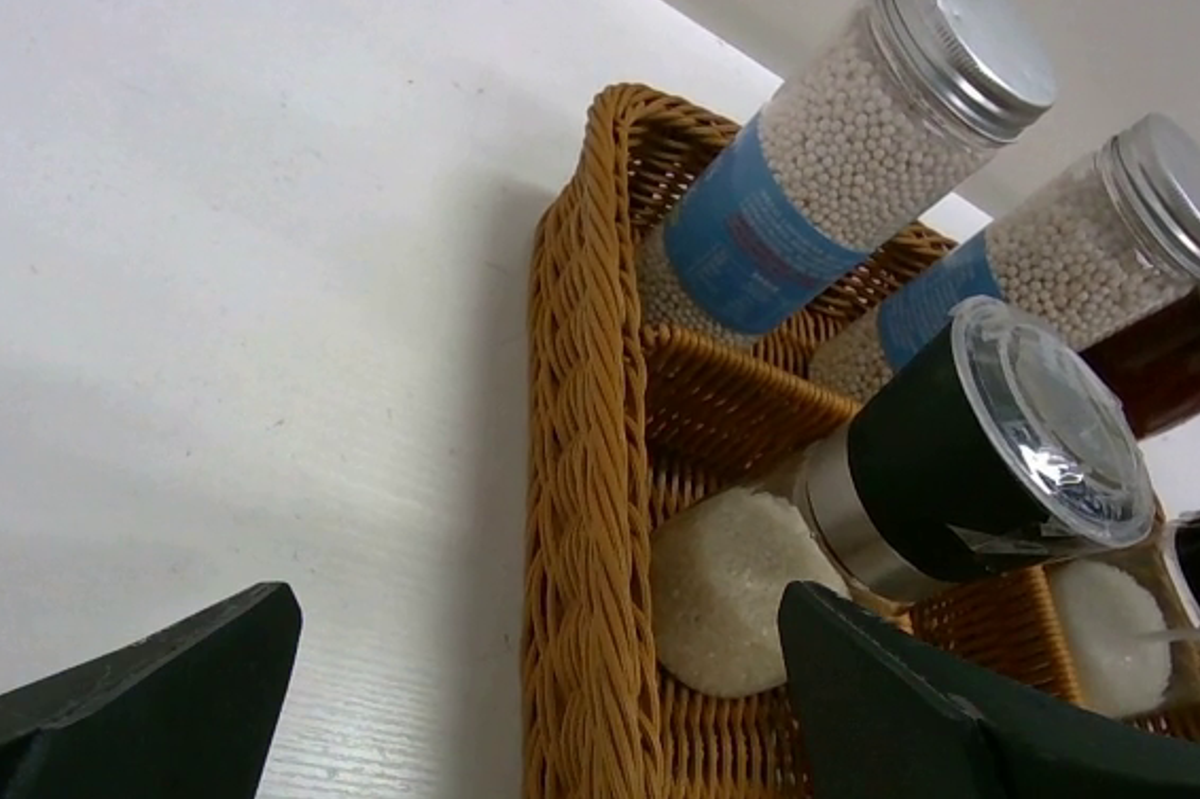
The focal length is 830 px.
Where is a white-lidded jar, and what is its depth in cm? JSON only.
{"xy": [931, 79], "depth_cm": 21.3}
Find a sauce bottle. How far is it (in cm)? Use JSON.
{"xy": [1181, 359], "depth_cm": 29.9}
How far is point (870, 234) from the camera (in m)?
0.25
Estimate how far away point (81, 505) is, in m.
0.20
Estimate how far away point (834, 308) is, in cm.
39.7
